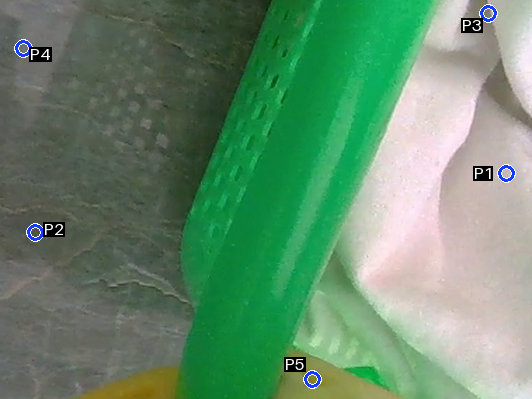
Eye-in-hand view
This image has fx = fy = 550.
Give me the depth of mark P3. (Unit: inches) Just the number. 5.3
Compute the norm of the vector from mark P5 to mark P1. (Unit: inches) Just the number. 3.6
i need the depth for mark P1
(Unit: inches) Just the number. 5.7
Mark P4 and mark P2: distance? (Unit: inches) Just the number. 1.9
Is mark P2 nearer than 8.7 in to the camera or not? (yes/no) yes
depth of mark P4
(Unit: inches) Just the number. 5.3
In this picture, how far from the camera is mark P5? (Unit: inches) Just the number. 3.1
